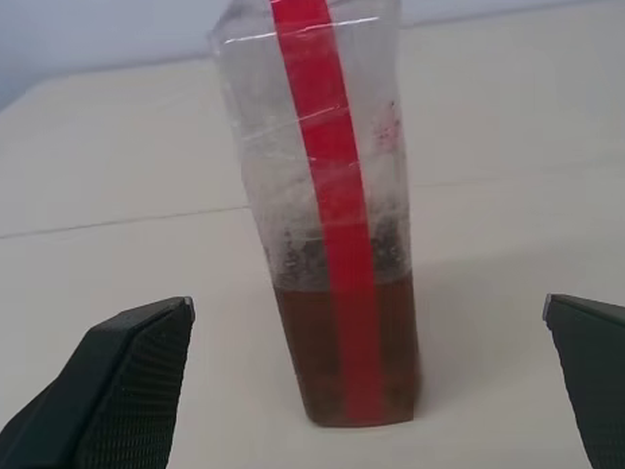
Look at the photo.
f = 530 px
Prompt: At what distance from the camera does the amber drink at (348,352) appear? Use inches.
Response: The distance between the lens and the amber drink at (348,352) is 6.4 in.

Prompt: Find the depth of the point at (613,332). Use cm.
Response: From where the picture was taken, the point at (613,332) is about 7.7 cm away.

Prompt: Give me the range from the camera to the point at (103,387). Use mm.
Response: Measured from the camera, the point at (103,387) is 65 mm away.

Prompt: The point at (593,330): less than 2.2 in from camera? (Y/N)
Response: N

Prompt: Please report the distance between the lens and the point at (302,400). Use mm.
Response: Relative to the camera, the point at (302,400) sits at a depth of 191 mm.

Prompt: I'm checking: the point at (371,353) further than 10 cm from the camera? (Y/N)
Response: Y

